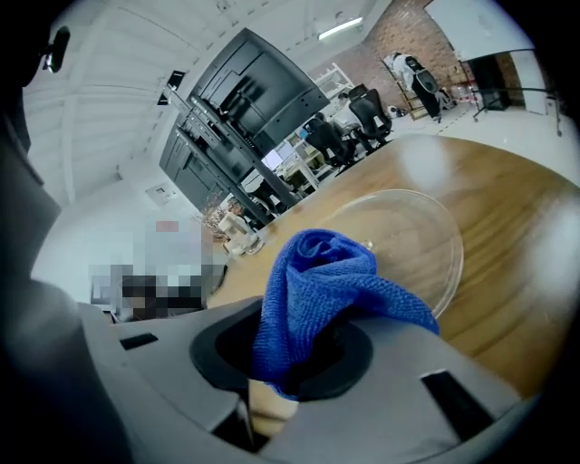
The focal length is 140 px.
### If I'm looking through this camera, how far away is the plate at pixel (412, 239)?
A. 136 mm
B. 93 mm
A. 136 mm

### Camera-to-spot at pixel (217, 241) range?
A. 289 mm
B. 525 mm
B. 525 mm

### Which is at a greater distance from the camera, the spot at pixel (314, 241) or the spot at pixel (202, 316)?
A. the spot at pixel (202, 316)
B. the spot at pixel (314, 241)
B. the spot at pixel (314, 241)

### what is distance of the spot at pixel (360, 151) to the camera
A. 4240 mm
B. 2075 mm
B. 2075 mm

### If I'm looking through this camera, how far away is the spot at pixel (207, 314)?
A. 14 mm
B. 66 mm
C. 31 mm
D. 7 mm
B. 66 mm

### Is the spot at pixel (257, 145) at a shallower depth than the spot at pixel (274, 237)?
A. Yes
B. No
B. No

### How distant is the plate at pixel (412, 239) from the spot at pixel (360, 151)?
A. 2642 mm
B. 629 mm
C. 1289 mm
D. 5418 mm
A. 2642 mm

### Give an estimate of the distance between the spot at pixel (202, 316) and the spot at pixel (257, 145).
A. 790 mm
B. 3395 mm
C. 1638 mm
A. 790 mm

